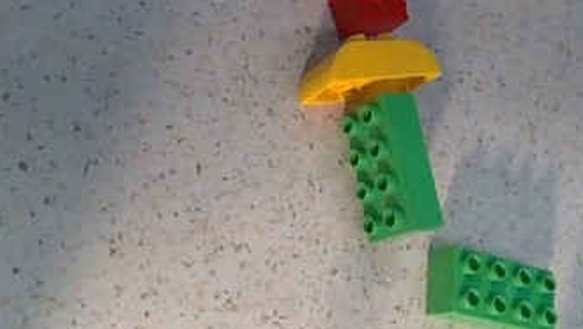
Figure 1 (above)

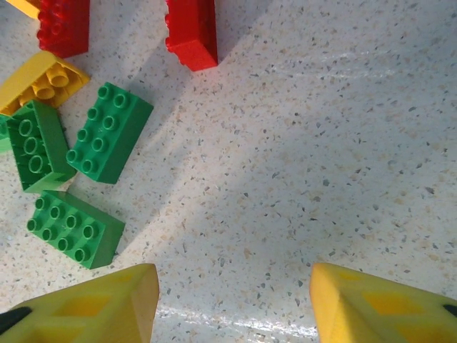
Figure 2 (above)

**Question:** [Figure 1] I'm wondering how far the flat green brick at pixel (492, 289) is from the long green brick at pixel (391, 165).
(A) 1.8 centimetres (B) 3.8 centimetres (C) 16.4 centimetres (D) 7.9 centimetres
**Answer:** D

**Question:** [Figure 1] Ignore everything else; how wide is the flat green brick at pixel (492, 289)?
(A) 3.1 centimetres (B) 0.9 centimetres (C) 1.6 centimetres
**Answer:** A

